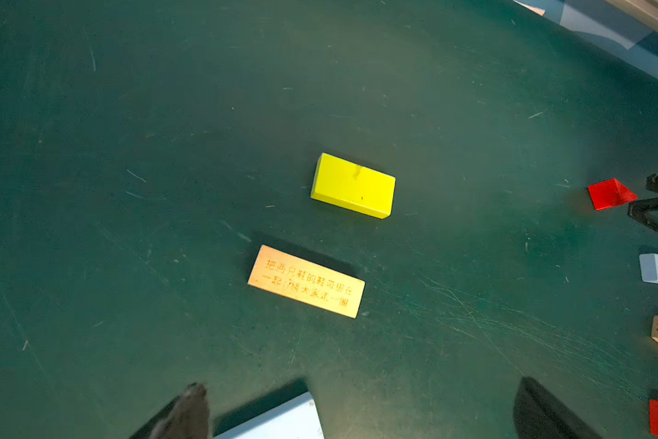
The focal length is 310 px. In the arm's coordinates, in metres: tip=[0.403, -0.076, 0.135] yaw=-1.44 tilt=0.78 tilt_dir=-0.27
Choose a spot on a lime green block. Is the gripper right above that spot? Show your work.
Lime green block: at (353, 186)
Going straight down, the gripper lands at: (300, 321)
Offset right in the image ≈ 0.030 m
Offset up in the image ≈ 0.086 m
Image right, in the arm's axes = (cos(yaw), sin(yaw)) = (cos(-1.44), sin(-1.44)) = (0.130, -0.991)
Image up, in the arm's axes = (-sin(yaw), cos(yaw)) = (0.991, 0.130)
Move = offset right * image right + offset up * image up = 0.030 * (0.130, -0.991) + 0.086 * (0.991, 0.130) = (0.089, -0.019) m
New position = tip + move = (0.403, -0.076) + (0.089, -0.019) = (0.492, -0.095) m
Length of the move = sqrt(0.089^2 + (-0.019)^2) = 0.091 m
Lined up (within 0.02 m)? 0.091 >= 0.02, so no
